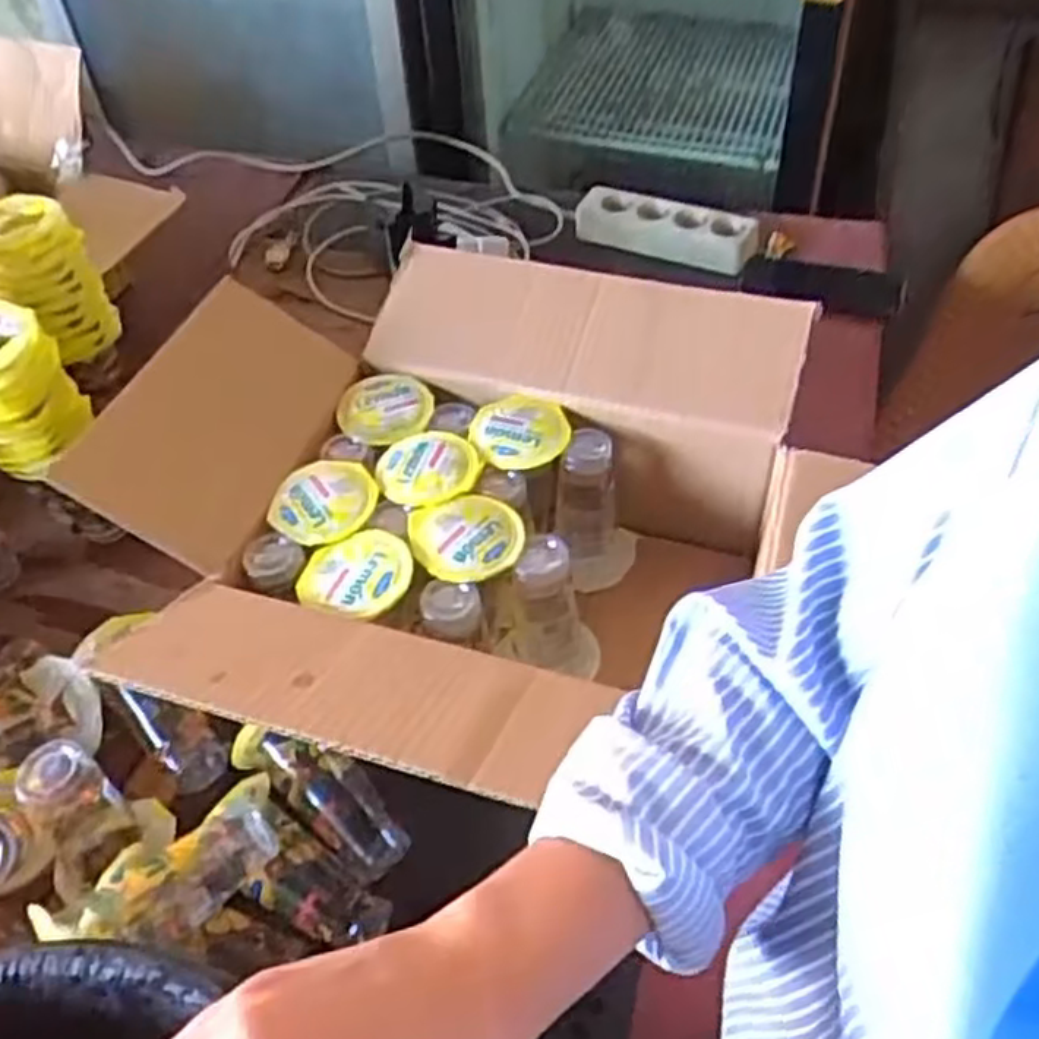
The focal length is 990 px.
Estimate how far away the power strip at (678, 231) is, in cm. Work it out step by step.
Opposite edges: (574, 212), (756, 251)
Real size ≈ 21.2 cm
Size in pixels = √((756 - 574)² + (251 - 212)²) = 186 px
Depth = focal length × real size / size in pixels = 990 × 21.2 / 186 = 112.8 cm
